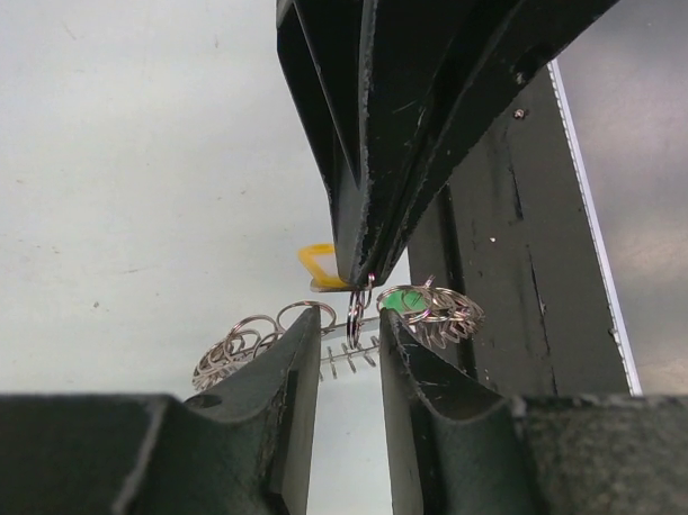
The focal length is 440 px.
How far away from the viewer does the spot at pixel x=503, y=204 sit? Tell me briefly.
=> The camera is 37.8 cm from the spot at pixel x=503, y=204.
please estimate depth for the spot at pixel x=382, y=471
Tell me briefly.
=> Its depth is about 31.1 cm.
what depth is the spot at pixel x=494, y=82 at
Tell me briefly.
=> 9.0 cm or so.
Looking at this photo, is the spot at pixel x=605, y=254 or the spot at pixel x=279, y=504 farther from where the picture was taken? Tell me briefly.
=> The spot at pixel x=605, y=254 is further away.
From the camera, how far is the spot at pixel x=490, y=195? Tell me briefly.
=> Maybe 38.1 cm.
